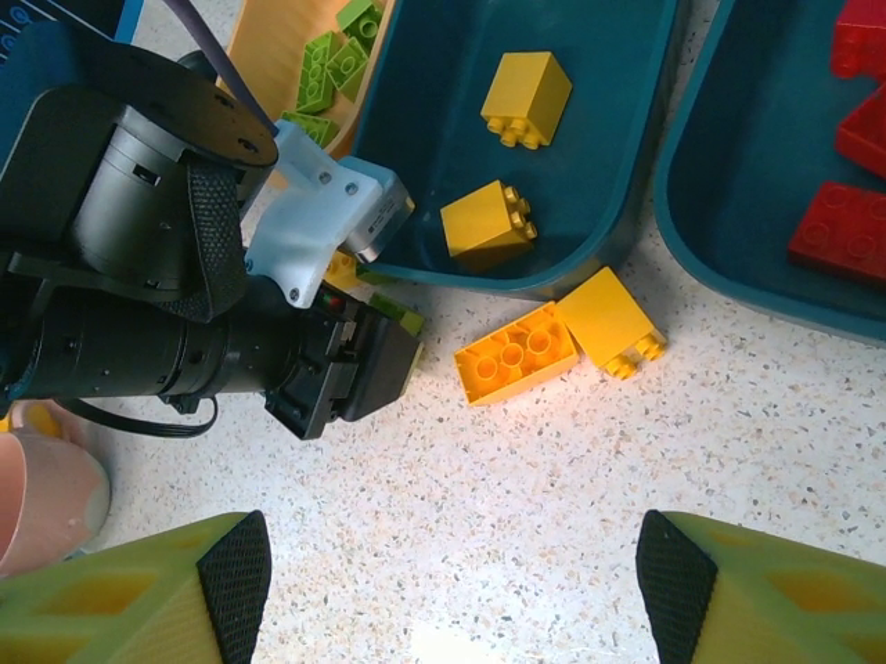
If a strip of tape covers one side edge of the picture far enough to hide the yellow brick seen at (487, 228) but not the small green lego seen at (314, 86), which edge is it on: right or left?
[A] left
[B] right

B

With image x growing to the right, if the target is the small green lego seen at (314, 86) and the gripper is at the square yellow lego seen at (530, 90), is the error (target x minus gripper x) positive or negative?
[A] positive
[B] negative

B

A list sorted from nearest to farthest from the camera puts the square yellow lego seen at (530, 90) before the small green lego seen at (314, 86). Is that order wrong or correct?
[A] wrong
[B] correct

B

If a conveyor moved the square yellow lego seen at (530, 90) sideways until it reached the gripper, would it carry the square yellow lego seen at (530, 90) right or left in the camera image?
[A] left
[B] right

A

Pulled directly away from the camera, would the small green lego seen at (314, 86) lead the way ahead of the yellow brick seen at (487, 228)?
[A] yes
[B] no

A

After applying np.flipud to the image, which would appear lower, the yellow brick seen at (487, 228) or the long yellow lego seen at (530, 352)?
[A] the long yellow lego
[B] the yellow brick

B

